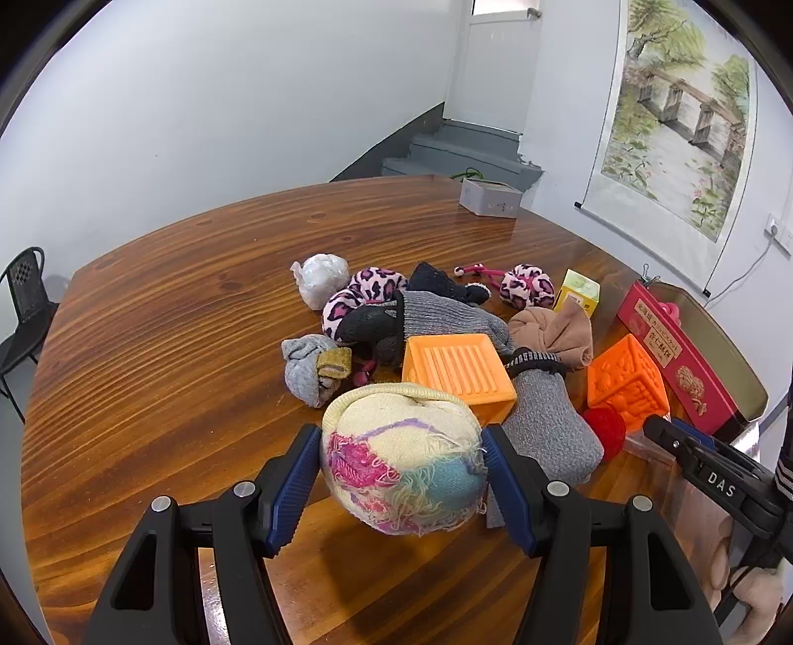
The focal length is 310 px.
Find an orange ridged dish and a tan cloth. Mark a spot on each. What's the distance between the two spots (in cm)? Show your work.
Orange ridged dish: pixel (456, 368), depth ≈ 17.1 cm
Tan cloth: pixel (555, 327), depth ≈ 20.0 cm
Offset in the image plane ≈ 8.5 cm
Depth offset = 20.0 - 17.1 = 2.9 cm
Distance = √(offset in the image plane² + depth offset²) = √(8.5² + 2.9²) = 9.0 cm
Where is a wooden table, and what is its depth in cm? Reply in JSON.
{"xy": [173, 348], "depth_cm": 22.6}
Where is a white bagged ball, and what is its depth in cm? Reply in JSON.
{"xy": [322, 278], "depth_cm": 26.1}
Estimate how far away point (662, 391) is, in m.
0.163
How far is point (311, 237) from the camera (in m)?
0.399
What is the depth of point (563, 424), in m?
0.152
